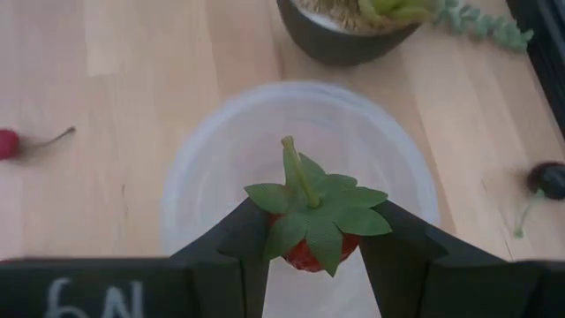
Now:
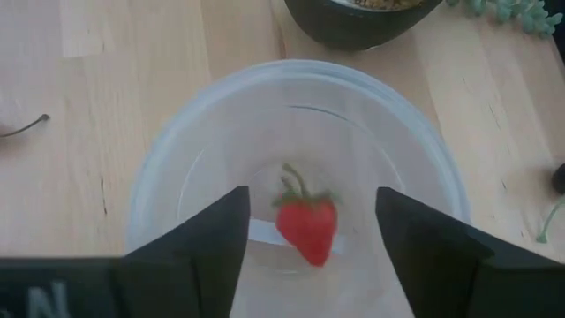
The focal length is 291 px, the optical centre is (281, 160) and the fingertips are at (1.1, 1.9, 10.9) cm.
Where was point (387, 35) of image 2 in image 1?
[374, 55]
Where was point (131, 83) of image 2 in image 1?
[148, 97]
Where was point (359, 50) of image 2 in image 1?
[352, 65]
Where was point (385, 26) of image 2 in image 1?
[372, 47]
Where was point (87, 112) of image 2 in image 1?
[109, 124]
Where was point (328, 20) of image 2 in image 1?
[323, 42]
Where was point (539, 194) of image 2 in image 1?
[515, 193]
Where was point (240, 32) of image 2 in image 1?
[244, 49]
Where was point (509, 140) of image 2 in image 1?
[488, 145]
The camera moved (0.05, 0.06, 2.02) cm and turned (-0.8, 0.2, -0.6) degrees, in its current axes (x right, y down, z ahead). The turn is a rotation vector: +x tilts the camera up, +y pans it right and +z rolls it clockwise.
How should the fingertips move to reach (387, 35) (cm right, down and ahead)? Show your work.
Match in image 1: (374, 55)
Lens distortion: small
Corrected for the turn = (374, 55) rotated by (0.8, -0.2, 0.6) degrees = (374, 51)
Shift in y = 51 - 35 = 16 px
Pixels from centre = 51 - 160 = -109 px
Depth = (focal length * move down - pixels from centre * move ahead) / shift = (291 * 0.06 - (-109) * 2.02) / 16 = (17.46 - (-220.18)) / 16 = 237.64 / 16 = 14.9 cm
Right of the camera = (x - centre x) * depth / focal length = (387 - 281) * 14.9 / 291 = 5.4 cm
Down from the camera = (y - centre y) * depth / focal length = (35 - 160) * 14.9 / 291 = -6.4 cm
Offset = (right, down, depth) - fingertips = (5.4, -6.4, 14.9) - (1.1, 1.9, 10.9) = (4.3, -8.3, 4.0) cm
Between the fingers? no
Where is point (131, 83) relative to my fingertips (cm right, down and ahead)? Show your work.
Match in image 1: (148, 97)
Lens distortion: small
Corrected for the turn = (148, 97) rotated by (0.8, -0.2, 0.6) degrees = (147, 91)
Shift in x = 147 - 131 = 16 px
Pixels from centre = 147 - 281 = -134 px
Depth = (focal length * move right - pixels from centre * move ahead) / shift = (291 * 0.05 - (-134) * 2.02) / 16 = (14.55 - (-270.68)) / 16 = 285.23 / 16 = 17.8 cm
Right of the camera = (x - centre x) * depth / focal length = (131 - 281) * 17.8 / 291 = -9.2 cm
Down from the camera = (y - centre y) * depth / focal length = (83 - 160) * 17.8 / 291 = -4.7 cm
Offset = (right, down, depth) - fingertips = (-9.2, -4.7, 17.8) - (1.1, 1.9, 10.9) = (-10.3, -6.6, 6.9) cm
Between the fingers? no
